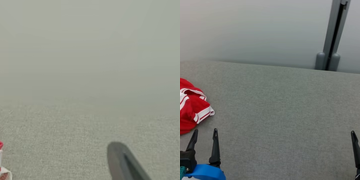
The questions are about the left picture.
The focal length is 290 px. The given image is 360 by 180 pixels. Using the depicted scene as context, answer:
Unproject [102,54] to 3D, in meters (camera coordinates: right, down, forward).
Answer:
(0.027, -0.084, 0.737)

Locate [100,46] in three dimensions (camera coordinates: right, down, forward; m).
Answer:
(0.022, -0.101, 0.731)

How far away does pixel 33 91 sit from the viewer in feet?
2.561

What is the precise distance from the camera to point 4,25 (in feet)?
2.396

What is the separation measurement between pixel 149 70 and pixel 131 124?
1.190 ft

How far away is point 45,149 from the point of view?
325 millimetres

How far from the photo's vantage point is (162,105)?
77.1 centimetres

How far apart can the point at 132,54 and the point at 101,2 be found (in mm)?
140

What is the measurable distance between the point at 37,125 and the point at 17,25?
41.7cm

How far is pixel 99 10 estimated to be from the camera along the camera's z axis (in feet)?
2.304

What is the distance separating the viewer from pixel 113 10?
2.300 ft

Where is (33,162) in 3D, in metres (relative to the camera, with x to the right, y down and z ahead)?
(-0.060, 0.077, 0.299)

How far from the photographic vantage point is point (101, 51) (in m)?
0.734

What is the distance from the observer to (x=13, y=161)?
300 mm

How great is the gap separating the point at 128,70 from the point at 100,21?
135mm

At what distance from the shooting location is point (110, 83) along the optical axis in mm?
761
